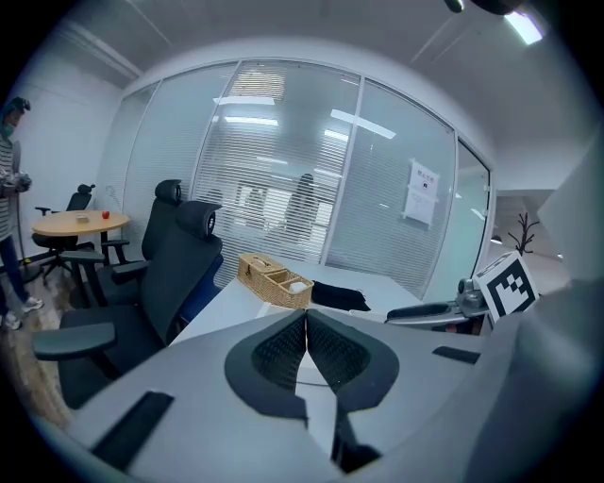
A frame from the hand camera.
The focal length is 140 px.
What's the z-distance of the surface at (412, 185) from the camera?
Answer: 90.6 cm.
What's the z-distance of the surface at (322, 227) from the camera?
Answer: 94.5 cm.
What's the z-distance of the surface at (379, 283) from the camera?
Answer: 83.2 cm.
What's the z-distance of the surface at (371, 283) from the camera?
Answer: 80.6 cm.
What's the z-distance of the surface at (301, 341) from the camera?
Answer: 9.5 cm.
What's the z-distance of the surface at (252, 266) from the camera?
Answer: 47.3 cm.
